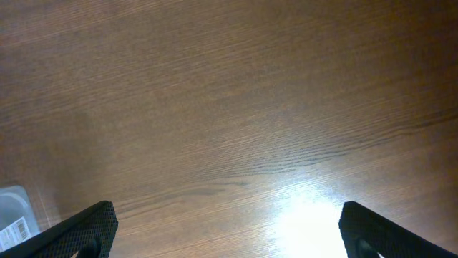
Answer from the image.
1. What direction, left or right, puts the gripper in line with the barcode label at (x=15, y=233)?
Left
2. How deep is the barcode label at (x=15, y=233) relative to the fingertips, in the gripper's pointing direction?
About 5.5 in
